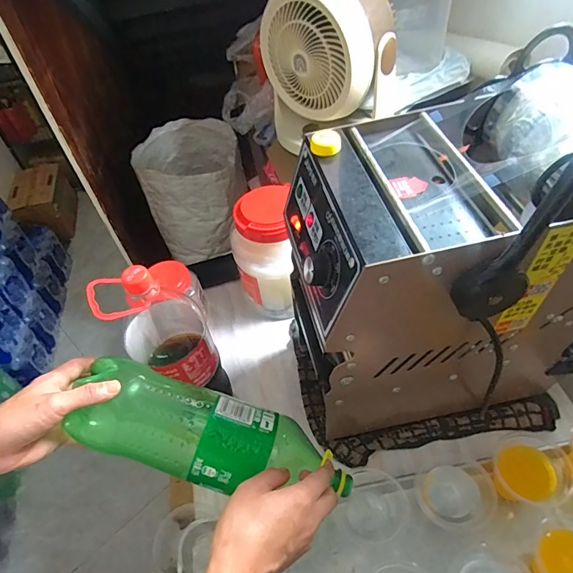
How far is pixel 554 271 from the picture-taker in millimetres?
392

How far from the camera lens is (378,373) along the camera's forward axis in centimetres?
48.0

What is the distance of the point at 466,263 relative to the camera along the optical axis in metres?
0.355

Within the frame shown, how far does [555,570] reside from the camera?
0.460 meters

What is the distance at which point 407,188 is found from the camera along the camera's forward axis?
418 millimetres

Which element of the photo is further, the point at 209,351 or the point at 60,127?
the point at 60,127

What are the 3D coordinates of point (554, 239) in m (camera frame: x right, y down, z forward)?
(0.222, -0.038, 0.359)

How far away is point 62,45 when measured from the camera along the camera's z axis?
114.4 cm

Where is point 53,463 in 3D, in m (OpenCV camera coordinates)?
(-0.854, 0.650, 1.446)

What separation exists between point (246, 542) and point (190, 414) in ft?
0.536

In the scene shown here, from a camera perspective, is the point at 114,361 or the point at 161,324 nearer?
the point at 114,361

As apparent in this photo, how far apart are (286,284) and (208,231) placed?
718mm

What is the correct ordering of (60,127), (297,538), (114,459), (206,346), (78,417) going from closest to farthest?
1. (297,538)
2. (78,417)
3. (206,346)
4. (60,127)
5. (114,459)

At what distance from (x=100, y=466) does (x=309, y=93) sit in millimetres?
1409

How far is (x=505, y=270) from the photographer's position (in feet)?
1.119

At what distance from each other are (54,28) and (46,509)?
4.838ft

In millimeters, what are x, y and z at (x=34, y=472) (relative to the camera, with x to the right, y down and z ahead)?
(-920, 679, 1434)

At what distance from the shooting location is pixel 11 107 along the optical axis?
2.084m

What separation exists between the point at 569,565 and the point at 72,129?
1307 millimetres

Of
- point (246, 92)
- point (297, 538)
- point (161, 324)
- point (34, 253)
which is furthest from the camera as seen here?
point (34, 253)

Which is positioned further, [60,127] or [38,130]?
[38,130]

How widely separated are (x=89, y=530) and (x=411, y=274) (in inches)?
57.62

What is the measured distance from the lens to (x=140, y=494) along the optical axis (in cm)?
136.1
